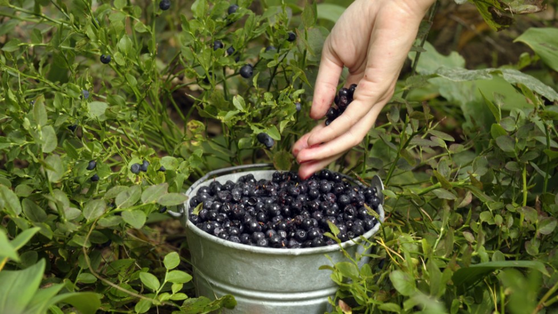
- Report the depth value at the bucket rim.
- 59.4 cm.
- If I'm looking through this camera, how far away is the green leaf @ (488, 268)?
- 56.2 cm.
- What is the depth value of the pile of blueberries @ (284, 209)?
- 65.7 cm.
- Please compute the straight-line distance between the pile of blueberries @ (284, 209) and the bucket handle @ (244, 167).
- 7.2 cm.
